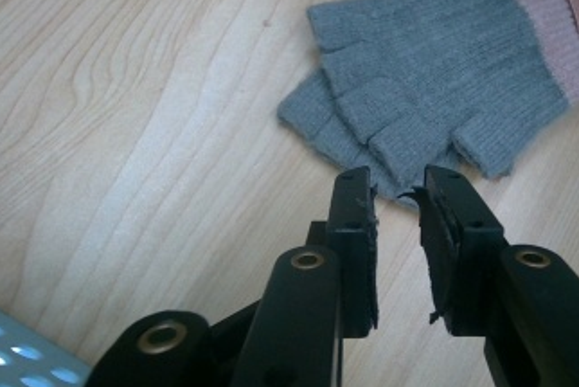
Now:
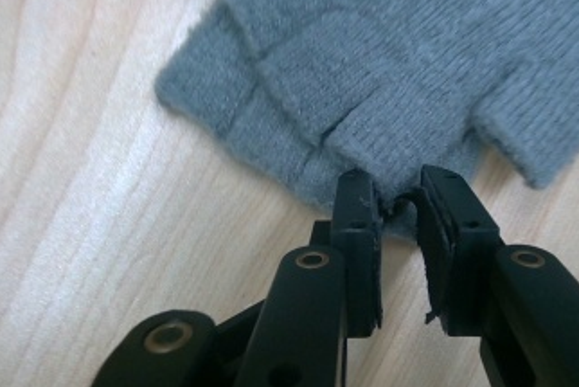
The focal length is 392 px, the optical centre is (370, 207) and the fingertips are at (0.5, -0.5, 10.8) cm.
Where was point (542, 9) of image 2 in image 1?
[489, 86]
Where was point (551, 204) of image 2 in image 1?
[500, 198]
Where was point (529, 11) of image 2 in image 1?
[482, 86]
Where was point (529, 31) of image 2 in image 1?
[482, 96]
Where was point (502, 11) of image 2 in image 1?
[467, 84]
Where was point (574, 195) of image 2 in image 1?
[513, 196]
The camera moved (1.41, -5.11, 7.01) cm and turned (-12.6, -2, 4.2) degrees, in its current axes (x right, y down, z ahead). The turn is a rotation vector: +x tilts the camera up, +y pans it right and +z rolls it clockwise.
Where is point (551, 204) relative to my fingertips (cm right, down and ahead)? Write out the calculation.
Same point in image 1: (500, 198)
Lens distortion: small
Without the rotation = (500, 198) rotated by (12.6, 2, -4.2) degrees = (516, 99)
Disparity in y = 99 − 204 = -105 px
Pixels from centre = 99 − 207 = -108 px
Depth = (focal length × move down − pixels from centre × move ahead) / disparity = (392 × (-5.11) − (-108) × 7.01) / (-105) = (-2003.12 − (-757.08)) / (-105) = -1246.04 / (-105) = 11.9 cm
Right of the camera = (x − centre x) × depth / focal length = (551 − 370) × 11.9 / 392 = 5.5 cm
Down from the camera = (y − centre y) × depth / focal length = (204 − 207) × 11.9 / 392 = -0.1 cm
Offset = (right, down, depth) − fingertips = (5.5, -0.1, 11.9) − (0.5, -0.5, 10.8) = (5.0, 0.4, 1.1) cm
If I closed now, would that point be between the fingertips? maybe
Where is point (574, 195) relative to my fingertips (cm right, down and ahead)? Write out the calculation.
Same point in image 1: (513, 196)
Lens distortion: small
Without the rotation = (513, 196) rotated by (12.6, 2, -4.2) degrees = (529, 95)
Disparity in y = 95 − 195 = -100 px
Pixels from centre = 95 − 207 = -112 px
Depth = (focal length × move down − pixels from centre × move ahead) / disparity = (392 × (-5.11) − (-112) × 7.01) / (-100) = (-2003.12 − (-785.12)) / (-100) = -1218 / (-100) = 12.2 cm
Right of the camera = (x − centre x) × depth / focal length = (574 − 370) × 12.2 / 392 = 6.3 cm
Down from the camera = (y − centre y) × depth / focal length = (195 − 207) × 12.2 / 392 = -0.4 cm
Offset = (right, down, depth) − fingertips = (6.3, -0.4, 12.2) − (0.5, -0.5, 10.8) = (5.8, 0.1, 1.4) cm
If I closed now, would that point be between the fingertips? no
